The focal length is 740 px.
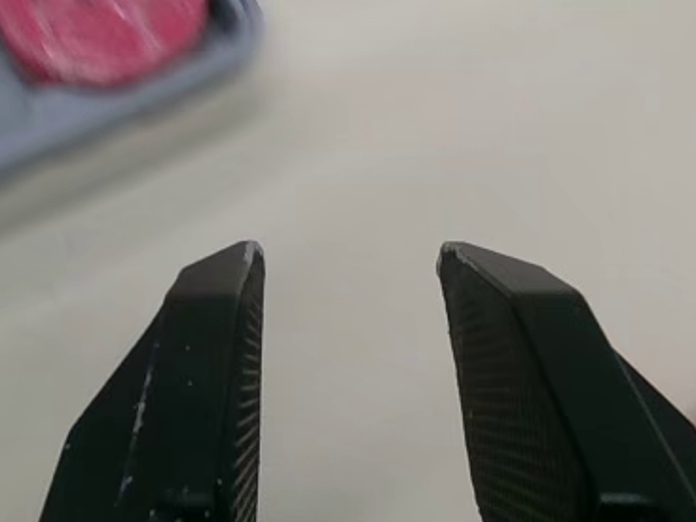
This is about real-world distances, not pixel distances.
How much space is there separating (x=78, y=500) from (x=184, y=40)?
0.15 metres

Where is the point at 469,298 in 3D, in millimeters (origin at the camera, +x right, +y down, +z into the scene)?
(14, 4, 89)

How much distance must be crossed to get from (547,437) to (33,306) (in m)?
0.15

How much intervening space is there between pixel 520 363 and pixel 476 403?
0.060 feet

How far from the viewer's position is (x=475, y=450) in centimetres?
9.1

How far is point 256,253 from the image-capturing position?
9.5 cm

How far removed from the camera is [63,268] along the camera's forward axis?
7.41 inches

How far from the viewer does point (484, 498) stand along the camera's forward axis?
0.09 metres

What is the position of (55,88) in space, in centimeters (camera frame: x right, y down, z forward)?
(-7.4, -4.4, 18.1)

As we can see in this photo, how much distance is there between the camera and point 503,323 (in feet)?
0.25

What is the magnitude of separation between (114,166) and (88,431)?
148 millimetres

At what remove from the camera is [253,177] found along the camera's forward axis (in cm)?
20.9

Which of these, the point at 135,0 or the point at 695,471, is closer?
the point at 695,471

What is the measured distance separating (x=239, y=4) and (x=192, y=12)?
0.01m

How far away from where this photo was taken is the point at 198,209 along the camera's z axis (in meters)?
0.20

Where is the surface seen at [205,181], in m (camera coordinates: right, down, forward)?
(-0.040, -0.022, 0.205)

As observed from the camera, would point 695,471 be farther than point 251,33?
No

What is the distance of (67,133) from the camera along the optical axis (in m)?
0.18

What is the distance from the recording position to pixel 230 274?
0.271 ft

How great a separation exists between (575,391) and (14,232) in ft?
0.53
